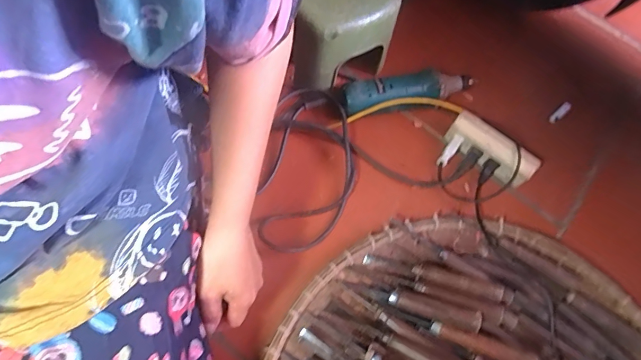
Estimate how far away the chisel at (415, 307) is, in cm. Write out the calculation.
Edges: (362, 290), (481, 324)
Physical span ≈ 15.0 cm
Span in the image = √((481 - 362)² + (324 - 290)²) = 124 px
Focal length ≈ 420 px
Distance from the camera = focal length · physical span / span in the image = 420 · 15.0 / 124 = 50.8 cm
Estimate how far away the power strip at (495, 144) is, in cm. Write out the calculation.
Edges: (447, 130), (528, 180)
Physical span ≈ 13.7 cm
Span in the image = √((528 - 447)² + (180 - 130)²) = 95 px
Distance from the camera = focal length · physical span / span in the image = 420 · 13.7 / 95 = 60.6 cm
